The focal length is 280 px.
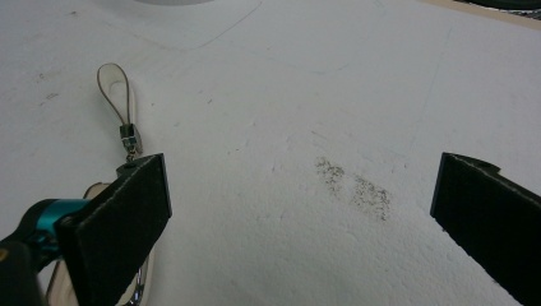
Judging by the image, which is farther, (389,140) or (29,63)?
(29,63)

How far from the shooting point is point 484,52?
26.5 centimetres

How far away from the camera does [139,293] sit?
0.433 feet

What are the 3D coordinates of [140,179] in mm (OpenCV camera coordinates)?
(-37, 8, 79)

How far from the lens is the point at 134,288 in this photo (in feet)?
0.434

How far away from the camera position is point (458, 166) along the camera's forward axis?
8.1 centimetres

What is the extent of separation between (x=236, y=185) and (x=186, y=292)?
6.4 centimetres

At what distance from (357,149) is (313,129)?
0.112ft

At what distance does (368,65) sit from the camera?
0.249 metres

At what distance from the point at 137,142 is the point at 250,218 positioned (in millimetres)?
88

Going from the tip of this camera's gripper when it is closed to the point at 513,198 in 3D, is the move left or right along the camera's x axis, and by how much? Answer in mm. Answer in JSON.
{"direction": "right", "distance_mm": 49}

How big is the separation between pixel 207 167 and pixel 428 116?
6.62 inches

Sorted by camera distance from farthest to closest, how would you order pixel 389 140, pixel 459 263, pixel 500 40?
pixel 500 40 > pixel 389 140 > pixel 459 263

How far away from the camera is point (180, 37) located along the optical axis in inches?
10.76

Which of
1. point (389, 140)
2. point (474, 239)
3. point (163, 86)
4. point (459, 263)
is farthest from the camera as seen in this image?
point (163, 86)

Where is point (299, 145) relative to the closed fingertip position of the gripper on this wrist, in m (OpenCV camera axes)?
(0.011, -0.011, 0.078)

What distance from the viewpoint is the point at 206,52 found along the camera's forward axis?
0.258 meters

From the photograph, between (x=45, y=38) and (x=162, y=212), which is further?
(x=45, y=38)

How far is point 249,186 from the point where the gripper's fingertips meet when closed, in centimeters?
6.3

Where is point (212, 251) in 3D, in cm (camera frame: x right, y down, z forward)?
(-3.0, 5.2, 14.6)

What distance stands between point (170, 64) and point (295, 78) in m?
0.112

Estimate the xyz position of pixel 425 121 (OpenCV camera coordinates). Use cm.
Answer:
(11.6, -2.3, 20.7)

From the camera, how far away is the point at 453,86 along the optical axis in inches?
9.22

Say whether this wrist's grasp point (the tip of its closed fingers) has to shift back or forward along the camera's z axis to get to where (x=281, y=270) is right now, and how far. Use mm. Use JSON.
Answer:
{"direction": "forward", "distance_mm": 28}

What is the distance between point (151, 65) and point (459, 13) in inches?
13.34

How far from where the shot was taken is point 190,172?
17.6cm

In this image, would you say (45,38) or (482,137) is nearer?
(482,137)
